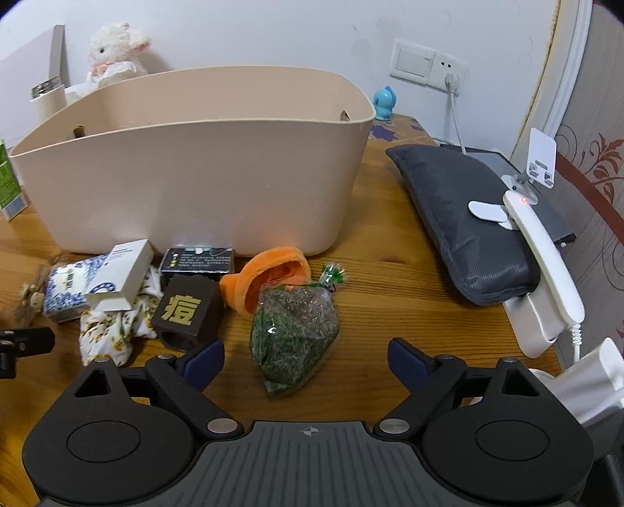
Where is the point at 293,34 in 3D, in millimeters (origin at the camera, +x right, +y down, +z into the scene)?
(-32, -477, 433)

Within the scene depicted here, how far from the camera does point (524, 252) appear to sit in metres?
0.198

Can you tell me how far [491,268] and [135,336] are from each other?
0.857 ft

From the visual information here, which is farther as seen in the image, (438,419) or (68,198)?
(68,198)

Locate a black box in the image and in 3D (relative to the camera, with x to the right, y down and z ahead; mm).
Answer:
[199,261], at (-76, -9, 192)

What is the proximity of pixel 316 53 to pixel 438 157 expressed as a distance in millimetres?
386

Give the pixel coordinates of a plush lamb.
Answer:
(113, 51)

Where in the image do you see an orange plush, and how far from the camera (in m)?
[269, 279], 0.186 m

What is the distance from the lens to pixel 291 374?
0.156m

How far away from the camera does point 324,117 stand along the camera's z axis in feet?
0.952

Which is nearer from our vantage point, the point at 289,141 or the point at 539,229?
the point at 289,141

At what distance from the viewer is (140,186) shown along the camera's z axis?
152 millimetres

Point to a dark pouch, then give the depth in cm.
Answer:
(464, 218), 22.3 cm

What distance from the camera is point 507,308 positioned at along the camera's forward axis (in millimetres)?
217

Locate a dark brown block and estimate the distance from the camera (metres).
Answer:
[189, 312], 0.157 metres

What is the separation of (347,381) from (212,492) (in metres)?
0.144

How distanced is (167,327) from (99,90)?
12.08 inches

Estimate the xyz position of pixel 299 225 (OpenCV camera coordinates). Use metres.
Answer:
(-0.007, -0.033, 0.194)

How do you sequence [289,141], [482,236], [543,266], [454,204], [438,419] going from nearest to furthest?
[438,419]
[289,141]
[543,266]
[482,236]
[454,204]

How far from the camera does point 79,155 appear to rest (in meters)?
0.125

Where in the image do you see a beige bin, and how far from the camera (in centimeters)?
(203,183), 15.7 centimeters

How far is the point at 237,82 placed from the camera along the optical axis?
0.885 feet

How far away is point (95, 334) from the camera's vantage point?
0.148 m
